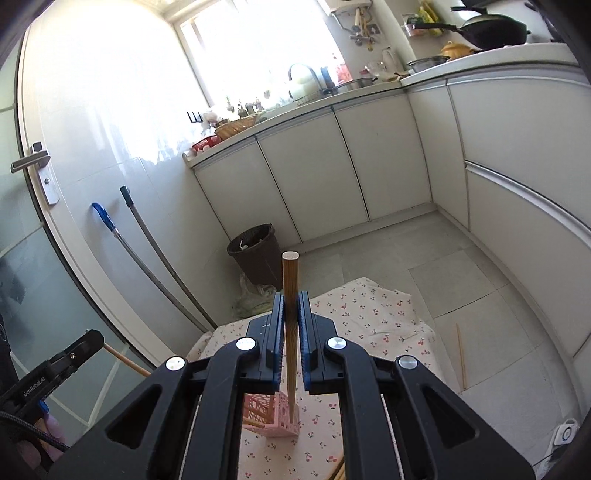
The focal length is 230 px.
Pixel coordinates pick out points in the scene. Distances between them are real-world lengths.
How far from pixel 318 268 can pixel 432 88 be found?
102.9 centimetres

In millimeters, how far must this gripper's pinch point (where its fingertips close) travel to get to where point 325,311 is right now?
446

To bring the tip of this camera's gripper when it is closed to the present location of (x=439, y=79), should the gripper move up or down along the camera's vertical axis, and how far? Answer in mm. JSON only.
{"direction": "up", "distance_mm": 634}

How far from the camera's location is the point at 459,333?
541mm

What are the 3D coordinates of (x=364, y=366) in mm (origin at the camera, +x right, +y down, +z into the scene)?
(24, 40, 64)

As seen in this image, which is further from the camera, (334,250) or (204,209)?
(334,250)

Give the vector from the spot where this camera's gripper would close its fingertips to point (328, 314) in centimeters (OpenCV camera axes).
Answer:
(8.9, 13.7, 40.5)

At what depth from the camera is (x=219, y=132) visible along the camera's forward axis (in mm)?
1123

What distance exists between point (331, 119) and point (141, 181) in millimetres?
890

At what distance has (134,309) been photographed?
571mm

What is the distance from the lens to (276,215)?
123.0 centimetres

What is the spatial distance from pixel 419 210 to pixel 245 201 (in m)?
0.98

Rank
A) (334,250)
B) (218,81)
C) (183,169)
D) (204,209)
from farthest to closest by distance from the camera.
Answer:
(218,81), (334,250), (204,209), (183,169)

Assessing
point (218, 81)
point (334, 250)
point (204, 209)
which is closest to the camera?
point (204, 209)

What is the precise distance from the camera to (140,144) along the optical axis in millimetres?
761

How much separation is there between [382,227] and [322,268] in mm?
431

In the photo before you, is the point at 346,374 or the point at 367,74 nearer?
the point at 346,374

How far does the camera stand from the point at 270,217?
123.8cm

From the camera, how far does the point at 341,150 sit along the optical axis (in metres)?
1.03

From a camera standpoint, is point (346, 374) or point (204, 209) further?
point (204, 209)

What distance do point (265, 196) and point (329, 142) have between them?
0.44m

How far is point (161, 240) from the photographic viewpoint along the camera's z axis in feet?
2.62

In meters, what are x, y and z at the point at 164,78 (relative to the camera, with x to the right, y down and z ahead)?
(-0.799, -1.039, 0.972)

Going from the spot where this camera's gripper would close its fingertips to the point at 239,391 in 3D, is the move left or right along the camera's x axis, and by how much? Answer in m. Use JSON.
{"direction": "left", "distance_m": 0.017}

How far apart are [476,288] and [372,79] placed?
1166 mm

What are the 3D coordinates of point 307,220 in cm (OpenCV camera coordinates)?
(8.9, -12.5, 123.6)

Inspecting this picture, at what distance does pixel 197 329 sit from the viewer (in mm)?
817
